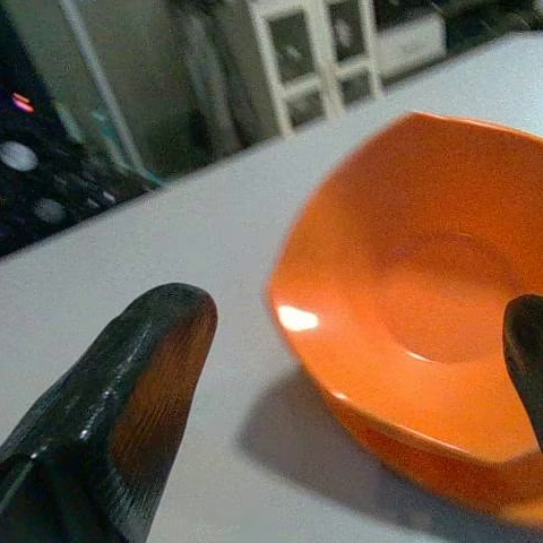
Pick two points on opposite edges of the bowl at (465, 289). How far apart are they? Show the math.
Physical span ≈ 18.4 cm
Endpoints: (398, 469), (524, 134)
Span in the image = sqrt((524 - 398)^2 + (469 - 134)^2) = 358 px
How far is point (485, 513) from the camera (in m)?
0.193
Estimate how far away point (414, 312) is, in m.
0.272
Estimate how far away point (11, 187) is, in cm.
81.6
